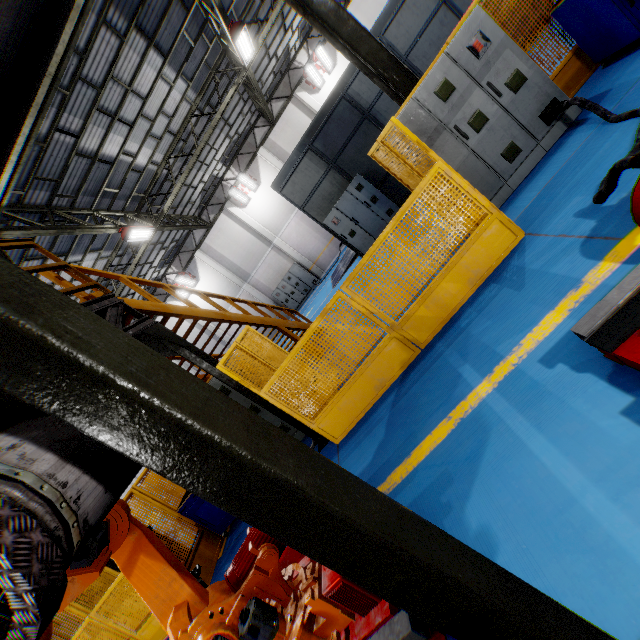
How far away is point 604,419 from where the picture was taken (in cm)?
208

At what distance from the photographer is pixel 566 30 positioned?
16.2 feet

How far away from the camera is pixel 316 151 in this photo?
11.6 m

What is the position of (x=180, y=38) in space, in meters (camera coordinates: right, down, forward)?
(-4.44, -8.97, 10.20)

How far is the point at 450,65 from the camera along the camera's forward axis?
15.3 ft

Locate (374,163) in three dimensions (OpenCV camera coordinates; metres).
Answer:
(2.00, -5.74, 11.74)

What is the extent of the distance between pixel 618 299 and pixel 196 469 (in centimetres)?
261

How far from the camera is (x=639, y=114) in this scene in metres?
3.57

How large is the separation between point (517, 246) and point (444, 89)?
263 centimetres

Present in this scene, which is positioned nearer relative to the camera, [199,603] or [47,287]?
[47,287]

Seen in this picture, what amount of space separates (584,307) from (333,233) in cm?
1043

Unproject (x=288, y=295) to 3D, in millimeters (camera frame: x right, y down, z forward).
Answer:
(-2196, -1708, 22312)

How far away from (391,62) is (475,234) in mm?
4232

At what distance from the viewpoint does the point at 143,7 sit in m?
8.30

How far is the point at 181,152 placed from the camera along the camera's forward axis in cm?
1443

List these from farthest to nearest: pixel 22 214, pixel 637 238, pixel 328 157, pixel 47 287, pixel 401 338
pixel 328 157 > pixel 22 214 > pixel 401 338 > pixel 637 238 > pixel 47 287

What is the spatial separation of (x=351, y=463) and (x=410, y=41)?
13.2 m

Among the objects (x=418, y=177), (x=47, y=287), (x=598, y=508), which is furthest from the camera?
(x=418, y=177)

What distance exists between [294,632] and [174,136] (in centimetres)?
1590

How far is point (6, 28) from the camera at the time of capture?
0.91 meters

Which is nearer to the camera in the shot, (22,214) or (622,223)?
(622,223)

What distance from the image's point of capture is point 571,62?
5289 millimetres

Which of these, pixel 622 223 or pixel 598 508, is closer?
pixel 598 508
